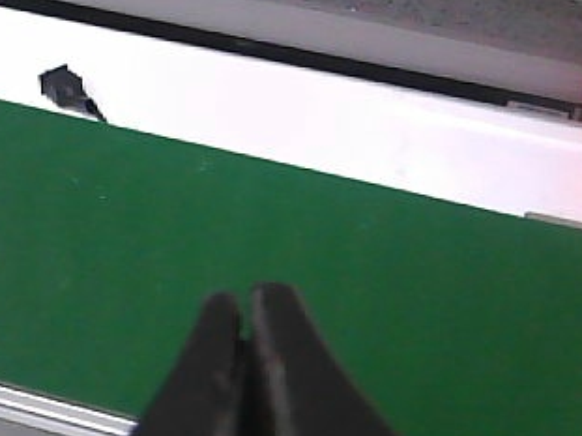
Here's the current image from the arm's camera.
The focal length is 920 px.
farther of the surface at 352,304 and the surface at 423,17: The surface at 423,17.
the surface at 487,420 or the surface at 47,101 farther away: The surface at 47,101.
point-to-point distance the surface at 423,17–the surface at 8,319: 317 mm.
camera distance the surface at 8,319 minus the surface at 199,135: -191 mm.
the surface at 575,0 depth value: 530 mm.
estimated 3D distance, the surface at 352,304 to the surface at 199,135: 202 mm.
